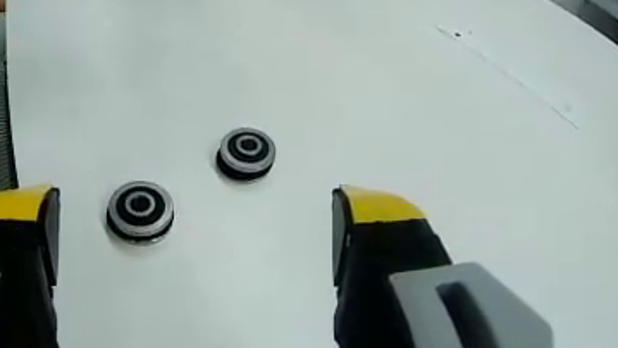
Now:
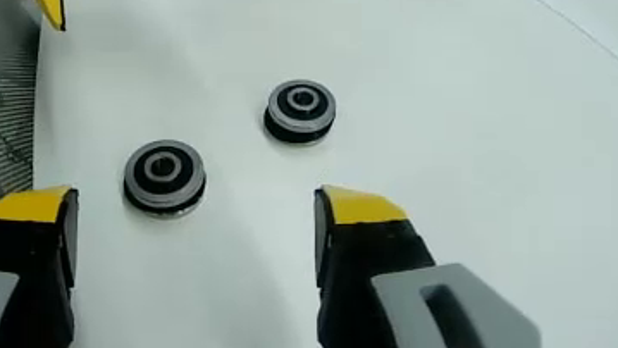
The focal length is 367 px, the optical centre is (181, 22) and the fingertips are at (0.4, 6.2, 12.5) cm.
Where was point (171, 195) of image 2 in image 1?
[147, 227]
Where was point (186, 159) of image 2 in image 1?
[159, 198]
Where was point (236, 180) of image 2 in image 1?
[198, 212]
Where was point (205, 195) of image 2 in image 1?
[174, 226]
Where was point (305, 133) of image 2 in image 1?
[251, 173]
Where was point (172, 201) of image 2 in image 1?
[148, 232]
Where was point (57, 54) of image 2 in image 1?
[23, 91]
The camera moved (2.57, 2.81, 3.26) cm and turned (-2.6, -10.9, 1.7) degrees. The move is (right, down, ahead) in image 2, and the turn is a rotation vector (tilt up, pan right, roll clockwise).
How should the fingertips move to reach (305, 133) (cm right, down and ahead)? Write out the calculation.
Same point in image 1: (251, 173)
Lens distortion: too large to triangulate
Depth ≈ 19.6 cm
Right of the camera ≈ 7.2 cm
Down from the camera ≈ 6.4 cm
From the fingertips = (right, down, depth) - fingertips = (7.2, 6.4, 19.6) - (0.4, 6.2, 12.5) = (6.8, 0.2, 7.1) cm
If I closed now, would that point be between the fingertips? no
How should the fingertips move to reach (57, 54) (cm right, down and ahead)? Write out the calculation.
Same point in image 1: (23, 91)
Lens distortion: too large to triangulate
Depth ≈ 31.2 cm
Right of the camera ≈ -11.0 cm
Down from the camera ≈ 2.8 cm
From the fingertips = (right, down, depth) - fingertips = (-11.0, 2.8, 31.2) - (0.4, 6.2, 12.5) = (-11.4, -3.4, 18.7) cm
If I closed now, would that point be between the fingertips? no
